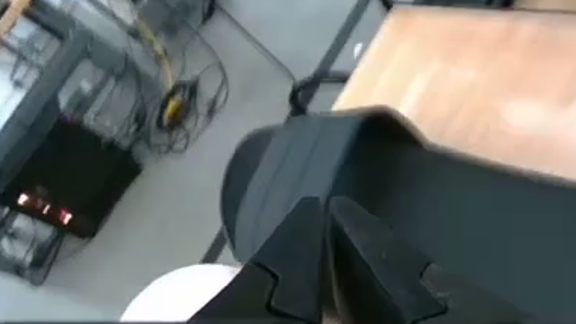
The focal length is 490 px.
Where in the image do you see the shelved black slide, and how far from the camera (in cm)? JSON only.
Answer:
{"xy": [499, 246], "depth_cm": 18.9}

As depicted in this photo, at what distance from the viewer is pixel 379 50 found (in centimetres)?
31.2

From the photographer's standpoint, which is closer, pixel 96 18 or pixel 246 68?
pixel 246 68

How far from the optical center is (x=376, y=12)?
187.1 centimetres

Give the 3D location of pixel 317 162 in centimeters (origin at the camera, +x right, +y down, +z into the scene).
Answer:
(1.3, 0.0, 21.9)

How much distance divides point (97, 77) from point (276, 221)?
8.861 feet

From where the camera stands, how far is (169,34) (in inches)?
109.83

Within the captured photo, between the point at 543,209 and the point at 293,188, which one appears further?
the point at 293,188

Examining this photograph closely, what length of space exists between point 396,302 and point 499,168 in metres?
0.155

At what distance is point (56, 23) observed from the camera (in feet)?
7.578

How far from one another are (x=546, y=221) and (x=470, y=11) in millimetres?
152

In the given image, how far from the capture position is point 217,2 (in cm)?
269.0

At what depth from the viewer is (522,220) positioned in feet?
0.617

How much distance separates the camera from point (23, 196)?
2.135 m

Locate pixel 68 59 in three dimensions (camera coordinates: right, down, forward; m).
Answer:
(-1.064, -0.497, 2.318)

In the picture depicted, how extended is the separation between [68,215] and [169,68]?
92.7cm

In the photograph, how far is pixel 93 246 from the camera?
2334 mm

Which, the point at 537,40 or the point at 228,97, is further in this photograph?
the point at 228,97
